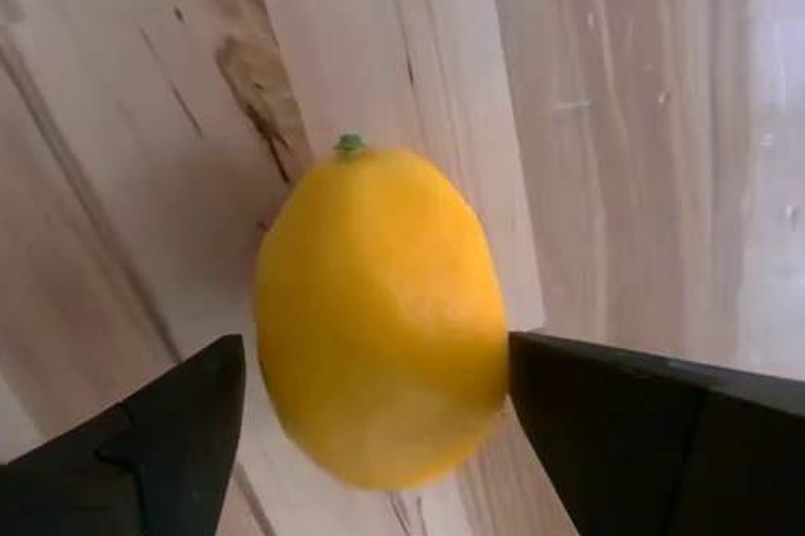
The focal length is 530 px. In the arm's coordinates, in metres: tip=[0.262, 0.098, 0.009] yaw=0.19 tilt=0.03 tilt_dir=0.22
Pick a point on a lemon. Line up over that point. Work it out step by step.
Lemon: pixel (381, 318)
Going straight down, the gripper lands at: (379, 354)
Error right in the picture ≈ -0.003 m
Error up in the picture ≈ 0.018 m
Picture right, in the arm's axes = (cos(yaw), sin(yaw)) = (cos(0.19), sin(0.19)) = (0.982, 0.189)
Picture up, in the arm's axes = (-sin(yaw), cos(yaw)) = (-0.189, 0.982)
Move = error right × picture right + error up × picture up = -0.003 × (0.982, 0.189) + 0.018 × (-0.189, 0.982) = (-0.006, 0.017) m
Target = tip + move = (0.262, 0.098) + (-0.006, 0.017) = (0.256, 0.115) m
Distance to move = √((-0.006)² + 0.017²) = 0.018 m
Already lined up (within 0.02 m)? 0.018 < 0.02, so yes
